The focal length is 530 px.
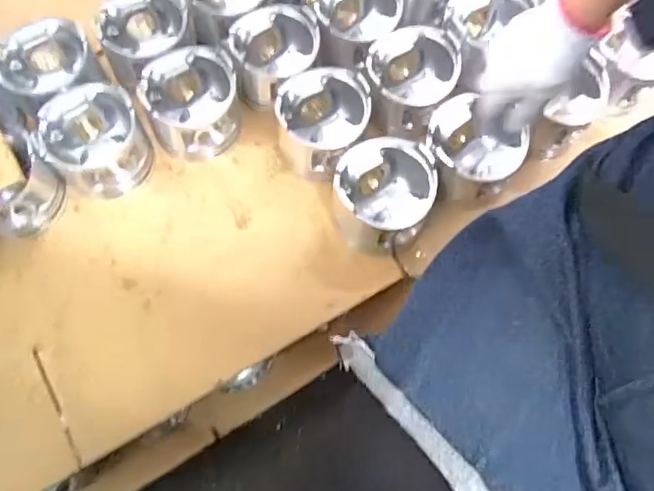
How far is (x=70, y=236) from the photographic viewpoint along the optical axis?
63.7 cm

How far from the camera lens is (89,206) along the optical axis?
65.7cm

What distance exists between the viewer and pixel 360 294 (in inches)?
24.28

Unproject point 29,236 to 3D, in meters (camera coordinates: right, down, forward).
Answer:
(-0.351, -0.010, 0.626)

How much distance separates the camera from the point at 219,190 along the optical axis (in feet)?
2.198

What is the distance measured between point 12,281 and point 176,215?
0.203 metres

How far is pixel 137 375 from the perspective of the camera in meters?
0.588

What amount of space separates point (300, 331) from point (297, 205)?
160 mm

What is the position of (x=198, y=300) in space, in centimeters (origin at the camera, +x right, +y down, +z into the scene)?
(-15.0, 6.4, 61.9)

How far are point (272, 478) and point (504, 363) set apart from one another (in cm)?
56.1

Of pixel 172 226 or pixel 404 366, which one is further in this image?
pixel 172 226

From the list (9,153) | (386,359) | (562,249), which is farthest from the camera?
(9,153)

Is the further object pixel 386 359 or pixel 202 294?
pixel 202 294

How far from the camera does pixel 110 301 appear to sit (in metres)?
0.620

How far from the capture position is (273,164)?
26.77 inches

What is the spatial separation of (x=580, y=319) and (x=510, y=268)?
0.170 ft

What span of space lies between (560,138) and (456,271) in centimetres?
34.0

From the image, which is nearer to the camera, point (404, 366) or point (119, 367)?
point (404, 366)

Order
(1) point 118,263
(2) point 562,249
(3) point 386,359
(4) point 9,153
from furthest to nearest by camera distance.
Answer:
(1) point 118,263
(4) point 9,153
(3) point 386,359
(2) point 562,249

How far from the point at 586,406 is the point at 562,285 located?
0.229ft

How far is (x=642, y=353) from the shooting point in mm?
263

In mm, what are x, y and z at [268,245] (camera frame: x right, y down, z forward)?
(-71, 0, 642)

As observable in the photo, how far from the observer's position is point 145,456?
25.57 inches
